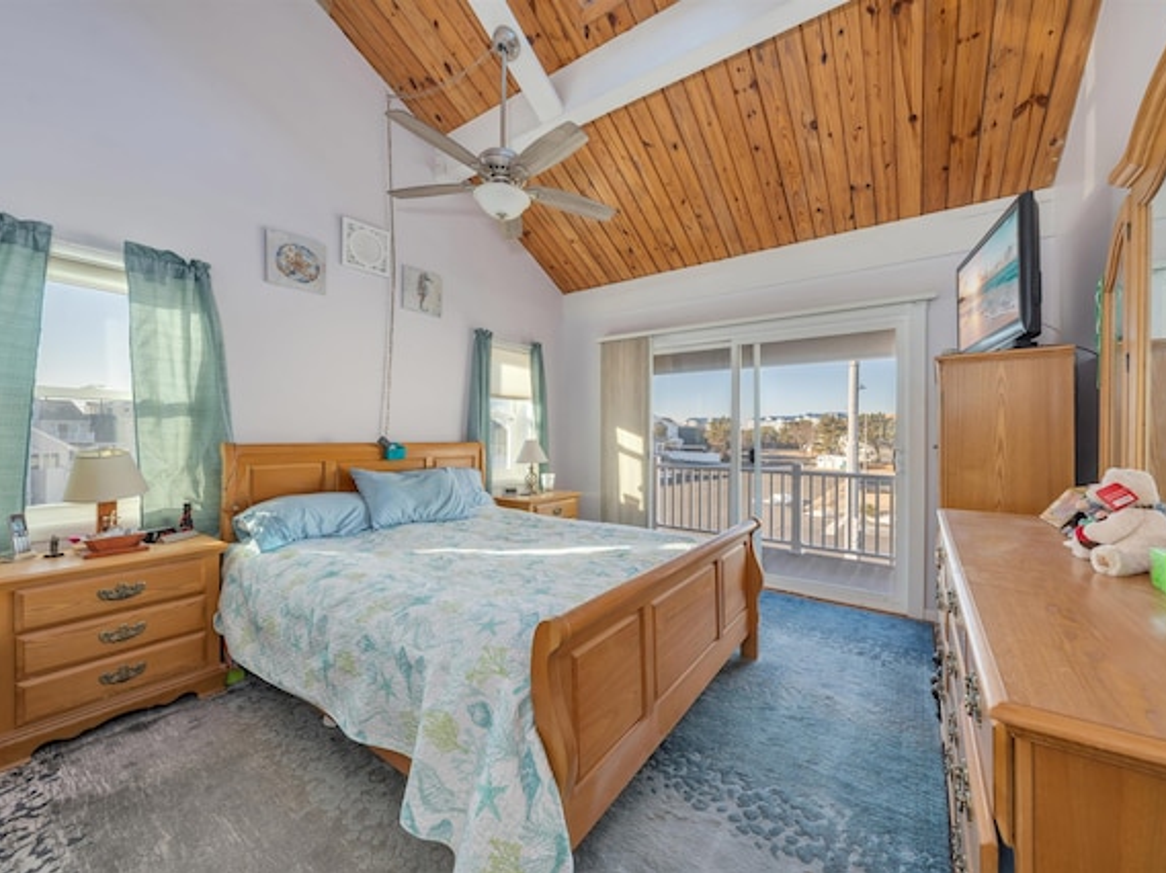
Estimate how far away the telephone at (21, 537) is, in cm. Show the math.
Opposite edges: (17, 513), (22, 556)
Actual span across the line of sight ≈ 18.3 cm
Apparent span = sqrt((22 - 17)^2 + (556 - 513)^2) = 43 px
Focal length ≈ 470 px
Depth = focal length * actual span / apparent span = 470 * 18.3 / 43 = 200.0 cm
